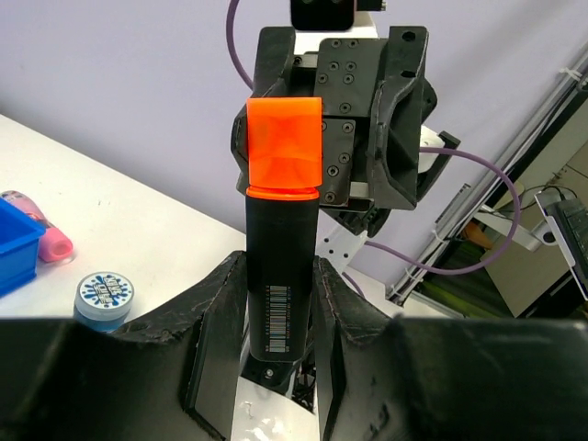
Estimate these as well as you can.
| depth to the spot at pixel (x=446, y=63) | 23.9 inches |
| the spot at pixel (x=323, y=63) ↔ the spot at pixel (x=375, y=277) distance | 27.8 inches |
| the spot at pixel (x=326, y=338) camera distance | 1.3 inches |
